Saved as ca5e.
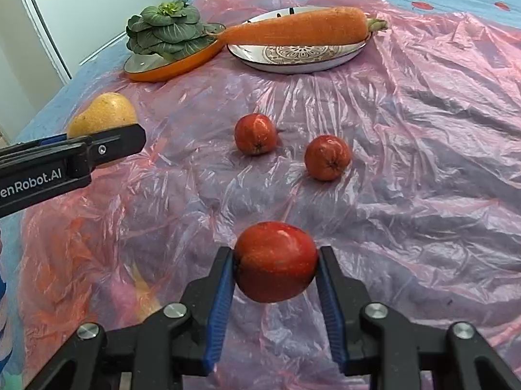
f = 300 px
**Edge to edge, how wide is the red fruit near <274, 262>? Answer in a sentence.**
The width across the red fruit near <274, 262> works out to 31 mm.

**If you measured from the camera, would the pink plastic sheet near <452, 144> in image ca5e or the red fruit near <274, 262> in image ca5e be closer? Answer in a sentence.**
In the depth comparison of the pink plastic sheet near <452, 144> in image ca5e and the red fruit near <274, 262> in image ca5e, the closer one is the red fruit.

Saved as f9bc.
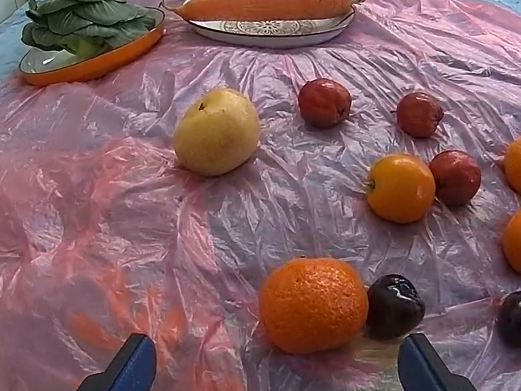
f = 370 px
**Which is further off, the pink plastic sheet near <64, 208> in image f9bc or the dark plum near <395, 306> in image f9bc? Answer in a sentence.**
Looking at the pink plastic sheet near <64, 208> in image f9bc and the dark plum near <395, 306> in image f9bc, the one further back is the pink plastic sheet.

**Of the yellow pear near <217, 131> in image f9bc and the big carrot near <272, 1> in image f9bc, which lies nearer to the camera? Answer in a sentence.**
Measured from the camera, the closer of the yellow pear near <217, 131> in image f9bc and the big carrot near <272, 1> in image f9bc is the yellow pear.

